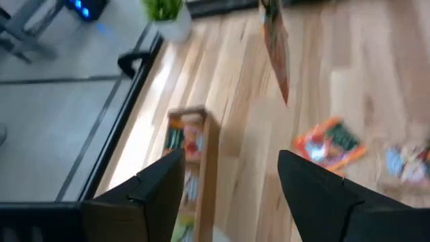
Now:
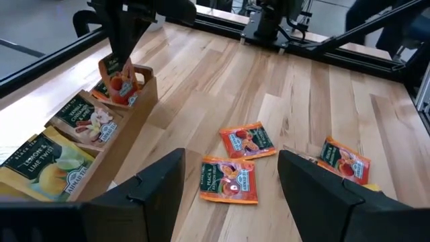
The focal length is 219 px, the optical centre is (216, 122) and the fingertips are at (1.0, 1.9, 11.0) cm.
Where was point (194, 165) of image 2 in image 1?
[279, 192]
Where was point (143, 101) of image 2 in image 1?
[209, 138]
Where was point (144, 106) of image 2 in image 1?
[211, 140]
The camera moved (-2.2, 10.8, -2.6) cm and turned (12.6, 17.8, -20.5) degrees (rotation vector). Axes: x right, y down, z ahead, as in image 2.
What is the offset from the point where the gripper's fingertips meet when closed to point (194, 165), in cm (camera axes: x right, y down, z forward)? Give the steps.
Same point in image 1: (279, 192)
Lens distortion: small
Corrected for the turn = (279, 192) rotated by (-12.6, -17.8, 20.5) degrees = (174, 254)
Shift in y = 254 - 165 = 89 px
Pixels from centre = 254 - 122 = 132 px
Depth = (focal length * move down - pixels from centre * move ahead) / shift = (219 * 10.8 - 132 * (-2.6)) / 89 = (2365.2 - (-343.2)) / 89 = 2708.4 / 89 = 30.4 cm
Right of the camera = (x - centre x) * depth / focal length = (194 - 216) * 30.4 / 219 = -3.1 cm
Down from the camera = (y - centre y) * depth / focal length = (165 - 122) * 30.4 / 219 = 6.0 cm
From the fingertips = (right, down, depth) - fingertips = (-3.1, 6.0, 30.4) - (1.0, 1.9, 11.0) = (-4.1, 4.1, 19.4) cm
Between the fingers? no
